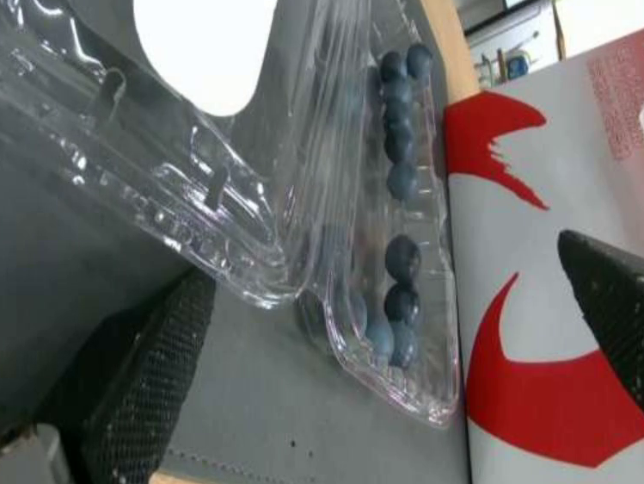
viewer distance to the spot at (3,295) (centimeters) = 7.6
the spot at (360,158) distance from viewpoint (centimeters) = 21.0
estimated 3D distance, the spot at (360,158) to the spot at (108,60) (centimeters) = 13.2
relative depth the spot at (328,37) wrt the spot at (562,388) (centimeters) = -8.5
